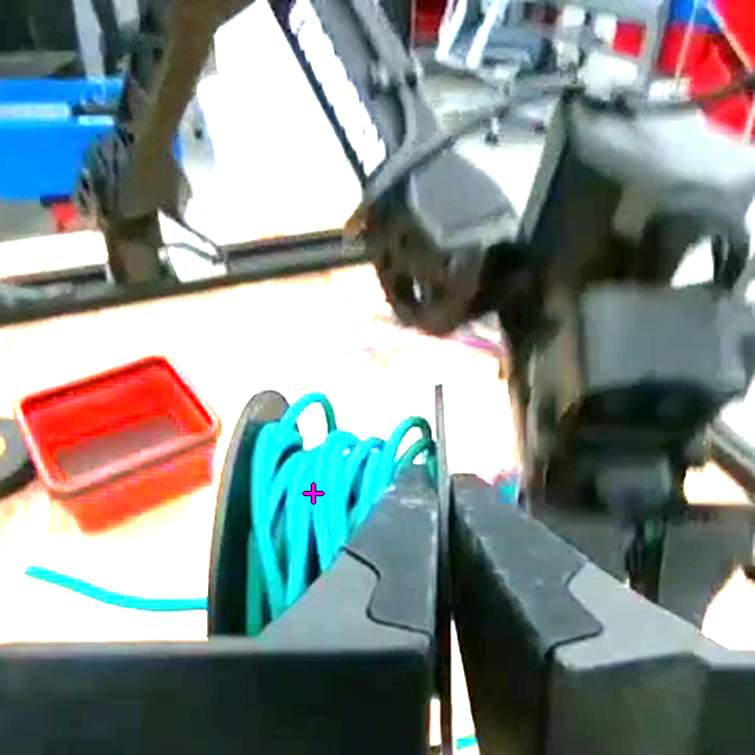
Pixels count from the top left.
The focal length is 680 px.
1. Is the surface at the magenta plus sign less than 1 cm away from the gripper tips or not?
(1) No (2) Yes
(1)
